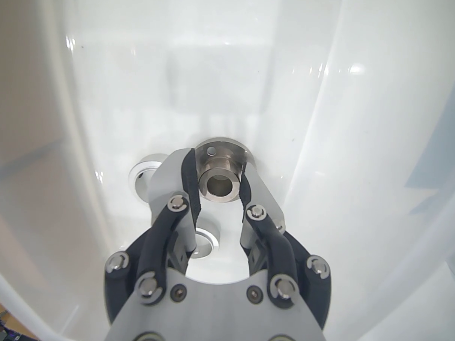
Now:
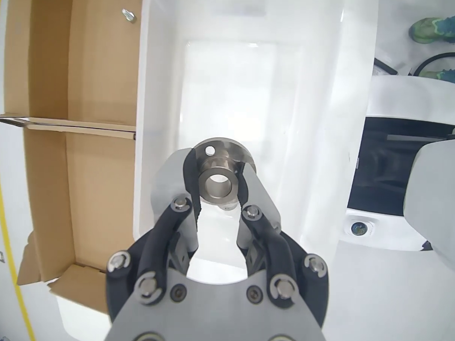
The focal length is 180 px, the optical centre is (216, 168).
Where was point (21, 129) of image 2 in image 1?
out of view
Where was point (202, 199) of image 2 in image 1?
moved
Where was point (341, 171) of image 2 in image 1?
[378, 200]
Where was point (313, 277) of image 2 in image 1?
on the gripper
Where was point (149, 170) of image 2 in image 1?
[25, 253]
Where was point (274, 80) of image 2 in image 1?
[284, 16]
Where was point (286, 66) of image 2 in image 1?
out of view
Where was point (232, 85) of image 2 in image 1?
[182, 30]
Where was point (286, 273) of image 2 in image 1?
on the gripper
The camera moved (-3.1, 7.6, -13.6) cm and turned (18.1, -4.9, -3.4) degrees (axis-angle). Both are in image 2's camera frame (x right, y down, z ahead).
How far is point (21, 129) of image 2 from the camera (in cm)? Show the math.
In image 1: out of view, so can't triangulate
Depth ≈ 27.6 cm
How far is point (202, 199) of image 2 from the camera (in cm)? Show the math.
In image 1: it moved, so can't triangulate
Depth ≈ 13.4 cm
